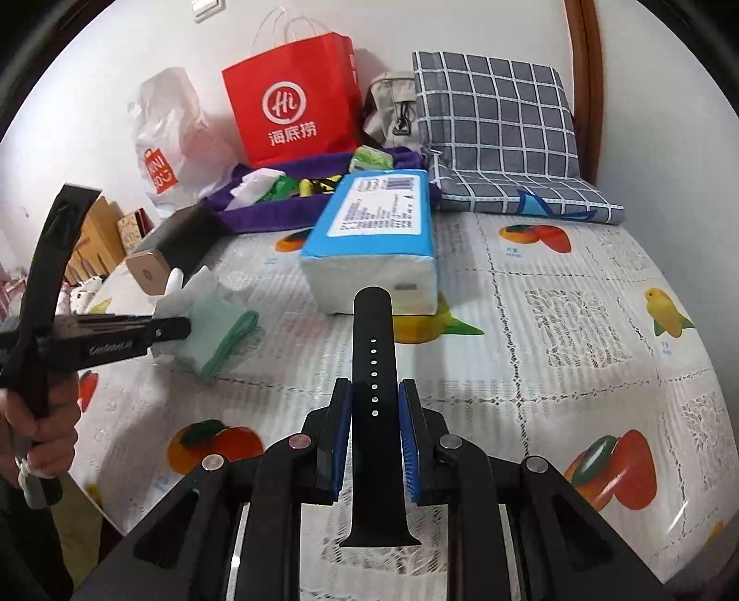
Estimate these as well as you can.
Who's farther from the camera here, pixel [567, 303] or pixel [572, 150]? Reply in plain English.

From the camera's viewpoint, the farther of pixel [567, 303] and pixel [572, 150] is pixel [572, 150].

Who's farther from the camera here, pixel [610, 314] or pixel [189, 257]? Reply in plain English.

From the camera's viewpoint, the farther of pixel [610, 314] and pixel [189, 257] is pixel [189, 257].

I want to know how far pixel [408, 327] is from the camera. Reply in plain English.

From the lens, pixel [408, 327] is about 201 millimeters away.

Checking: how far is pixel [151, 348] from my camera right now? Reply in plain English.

Looking through the camera, pixel [151, 348] is about 179 millimeters away.

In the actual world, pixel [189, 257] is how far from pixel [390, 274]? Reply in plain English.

The 3D distance between pixel [189, 257] and pixel [390, 274] comes to 278 millimeters.

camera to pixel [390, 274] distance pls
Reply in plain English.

Pixel [390, 274] has a depth from the camera of 183 millimeters.

